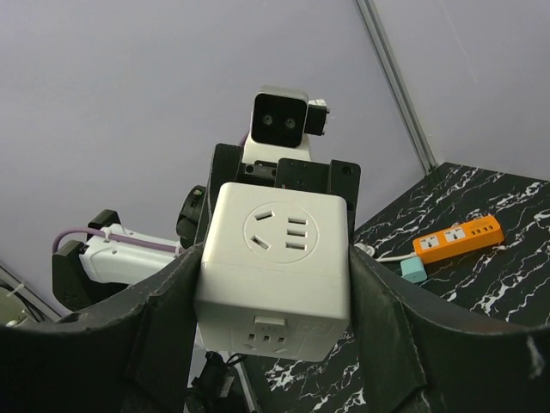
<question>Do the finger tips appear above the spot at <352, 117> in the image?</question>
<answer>no</answer>
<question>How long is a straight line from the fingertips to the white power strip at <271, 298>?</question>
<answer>~0.031 metres</answer>
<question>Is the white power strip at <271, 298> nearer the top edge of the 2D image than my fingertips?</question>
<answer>no</answer>
